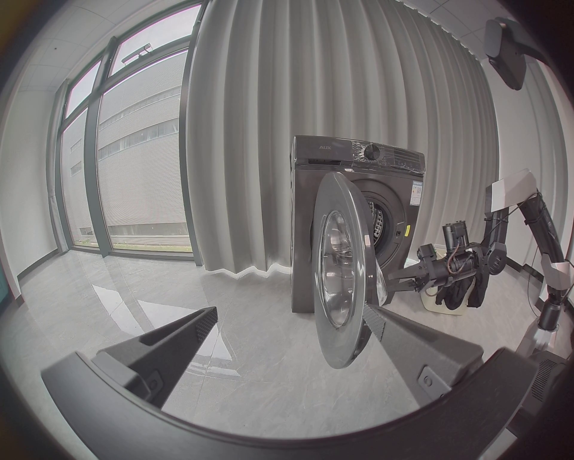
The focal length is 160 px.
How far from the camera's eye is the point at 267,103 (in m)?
0.781

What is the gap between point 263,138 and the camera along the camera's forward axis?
0.850 m

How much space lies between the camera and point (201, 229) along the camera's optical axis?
101.2cm

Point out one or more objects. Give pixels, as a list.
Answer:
- door [341,269]

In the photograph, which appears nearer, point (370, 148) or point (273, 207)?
point (370, 148)

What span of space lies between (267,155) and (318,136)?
47.6cm

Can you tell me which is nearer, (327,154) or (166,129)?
(327,154)

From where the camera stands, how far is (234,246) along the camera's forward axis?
1045 mm

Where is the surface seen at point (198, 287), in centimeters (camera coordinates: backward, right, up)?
(-96.8, -62.0, -40.2)

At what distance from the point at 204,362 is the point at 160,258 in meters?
1.241

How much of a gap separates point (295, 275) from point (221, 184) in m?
0.699

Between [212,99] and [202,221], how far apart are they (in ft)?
2.641

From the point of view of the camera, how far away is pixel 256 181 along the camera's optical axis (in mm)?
921

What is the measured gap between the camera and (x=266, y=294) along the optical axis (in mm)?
938

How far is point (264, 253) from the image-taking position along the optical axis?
1.086m

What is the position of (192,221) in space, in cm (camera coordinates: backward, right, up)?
(-106.3, -70.6, 6.4)

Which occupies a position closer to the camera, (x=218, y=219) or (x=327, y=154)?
(x=327, y=154)

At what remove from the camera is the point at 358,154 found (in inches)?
20.16
